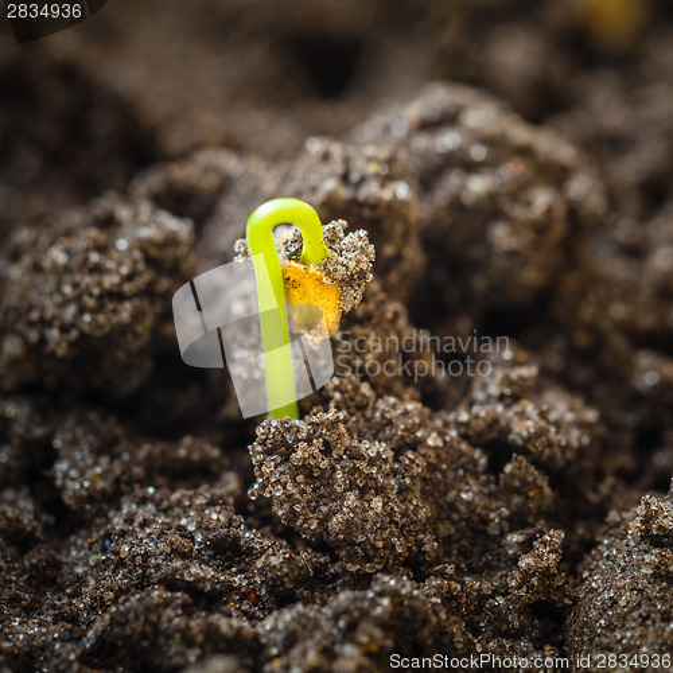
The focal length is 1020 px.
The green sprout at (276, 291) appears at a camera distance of 9cm.
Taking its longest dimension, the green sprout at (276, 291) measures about 2cm.
